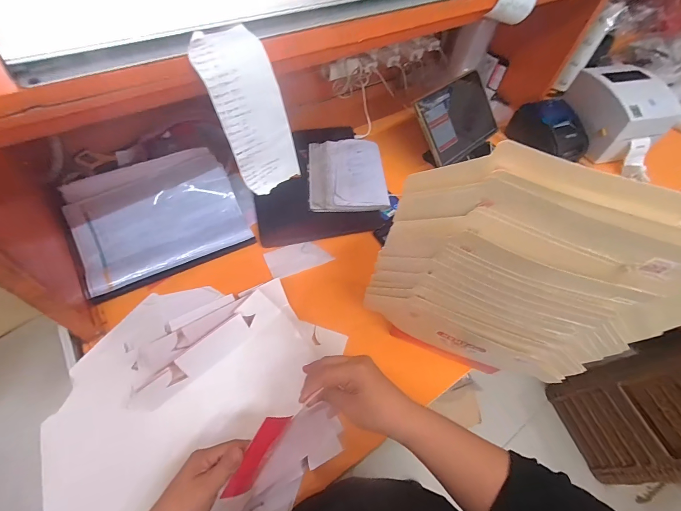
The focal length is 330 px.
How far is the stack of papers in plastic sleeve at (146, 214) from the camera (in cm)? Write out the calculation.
Edge pixels: (74, 243), (235, 190)
Actual size ≈ 32.8 cm
Apparent size = √((235 - 74)² + (243 - 190)²) = 169 px
Distance = focal length · actual size / apparent size = 330 · 32.8 / 169 = 64.0 cm
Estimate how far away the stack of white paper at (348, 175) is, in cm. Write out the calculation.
Edge pixels: (308, 178), (385, 178)
Actual size ≈ 17.9 cm
Apparent size = 385 - 308 = 77 px
Distance = focal length · actual size / apparent size = 330 · 17.9 / 77 = 76.7 cm
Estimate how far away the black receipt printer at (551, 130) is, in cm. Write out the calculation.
Edge pixels: (511, 117), (588, 145)
Actual size ≈ 22.2 cm
Apparent size = √((588 - 511)² + (145 - 117)²) = 82 px
Distance = focal length · actual size / apparent size = 330 · 22.2 / 82 = 89.3 cm
